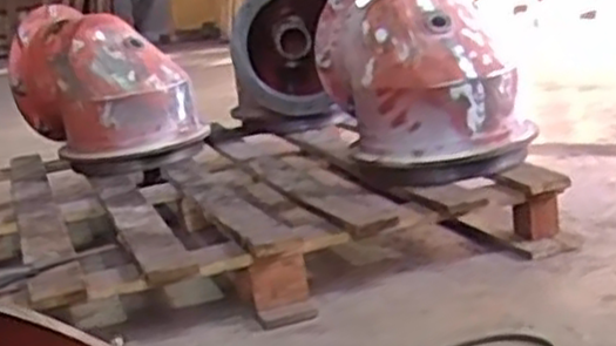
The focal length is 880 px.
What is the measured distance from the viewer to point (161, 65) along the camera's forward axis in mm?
1923

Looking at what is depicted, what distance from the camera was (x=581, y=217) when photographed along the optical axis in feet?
5.33

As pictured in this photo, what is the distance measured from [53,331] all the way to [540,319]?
38.04 inches

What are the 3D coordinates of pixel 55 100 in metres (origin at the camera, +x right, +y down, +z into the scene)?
(-0.565, -0.163, 1.986)

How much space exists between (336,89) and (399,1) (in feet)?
0.75

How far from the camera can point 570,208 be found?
5.393 feet

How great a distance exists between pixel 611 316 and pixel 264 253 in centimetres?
51.1

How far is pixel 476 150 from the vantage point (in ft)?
4.93

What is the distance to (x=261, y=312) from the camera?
4.503 feet

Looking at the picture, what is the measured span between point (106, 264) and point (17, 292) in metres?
0.16

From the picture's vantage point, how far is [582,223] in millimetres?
1601

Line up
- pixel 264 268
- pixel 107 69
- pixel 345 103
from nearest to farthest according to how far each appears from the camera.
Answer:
1. pixel 264 268
2. pixel 345 103
3. pixel 107 69

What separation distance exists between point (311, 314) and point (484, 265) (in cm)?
31.7

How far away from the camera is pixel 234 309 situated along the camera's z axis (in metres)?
1.44

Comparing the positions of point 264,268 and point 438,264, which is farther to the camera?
point 438,264

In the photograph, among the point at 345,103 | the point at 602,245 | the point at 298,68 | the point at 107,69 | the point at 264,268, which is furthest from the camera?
the point at 298,68

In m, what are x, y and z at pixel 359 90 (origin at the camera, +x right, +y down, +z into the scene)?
(0.089, -0.141, 1.517)

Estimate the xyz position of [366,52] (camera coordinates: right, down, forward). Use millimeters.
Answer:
(102, -209, 1525)

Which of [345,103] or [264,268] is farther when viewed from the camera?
[345,103]

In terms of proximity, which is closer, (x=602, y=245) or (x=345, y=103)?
(x=602, y=245)

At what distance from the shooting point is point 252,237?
136.3cm

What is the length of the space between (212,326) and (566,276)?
0.56 meters

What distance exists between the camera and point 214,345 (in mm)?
1317
